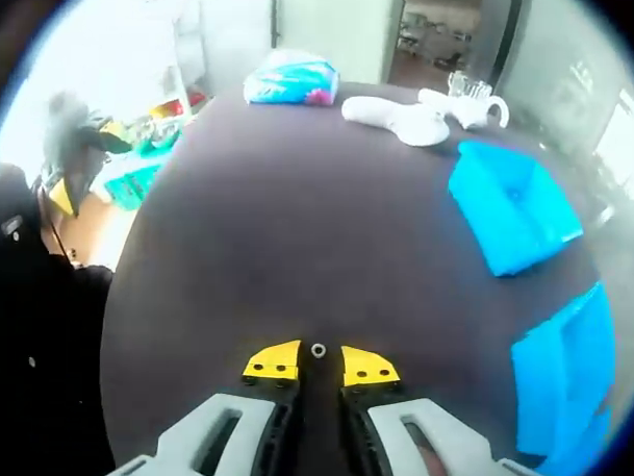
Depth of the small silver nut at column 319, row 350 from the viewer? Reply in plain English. Along the camera's viewing axis, the small silver nut at column 319, row 350 is 4.7 inches out.
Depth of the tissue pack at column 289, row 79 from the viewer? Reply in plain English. Along the camera's viewing axis, the tissue pack at column 289, row 79 is 10.1 inches out.
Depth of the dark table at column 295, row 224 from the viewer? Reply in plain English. Along the camera's viewing axis, the dark table at column 295, row 224 is 6.6 inches out.
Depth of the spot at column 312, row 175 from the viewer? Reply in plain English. Along the camera's viewing axis, the spot at column 312, row 175 is 7.8 inches out.
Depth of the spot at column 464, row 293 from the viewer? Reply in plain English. Along the camera's viewing axis, the spot at column 464, row 293 is 5.3 inches out.
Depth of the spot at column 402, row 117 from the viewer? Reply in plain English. Along the camera's viewing axis, the spot at column 402, row 117 is 8.9 inches out.
